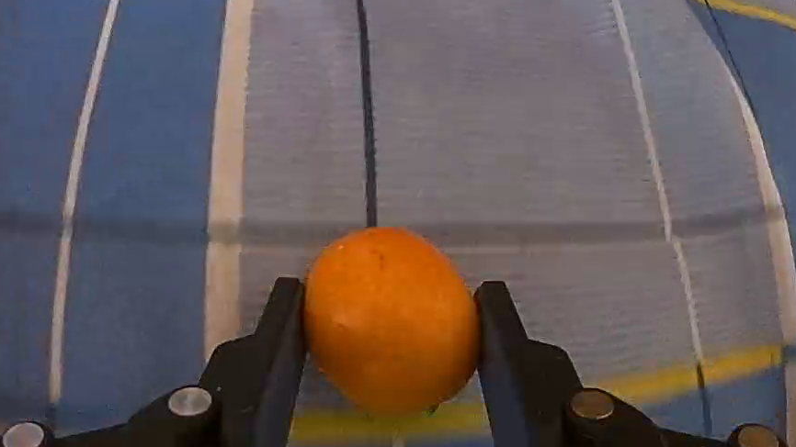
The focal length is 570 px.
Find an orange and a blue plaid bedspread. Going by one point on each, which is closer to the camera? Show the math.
Orange: at (390, 308), depth ≈ 9.8 cm
Blue plaid bedspread: at (154, 10), depth ≈ 15.3 cm
Comparison: 9.8 < 15.3
Answer: orange
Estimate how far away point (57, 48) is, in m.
0.140
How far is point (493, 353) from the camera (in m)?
0.096
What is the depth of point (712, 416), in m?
0.131
